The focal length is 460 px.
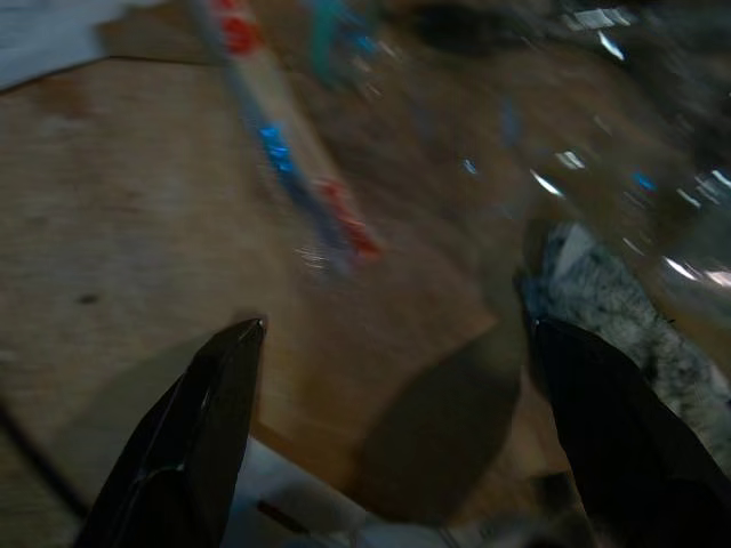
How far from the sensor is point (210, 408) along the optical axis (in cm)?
7.7

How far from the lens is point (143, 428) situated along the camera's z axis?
0.249ft

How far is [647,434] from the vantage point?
0.07 meters

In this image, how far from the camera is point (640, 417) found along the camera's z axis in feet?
0.25

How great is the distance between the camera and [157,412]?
0.08 m
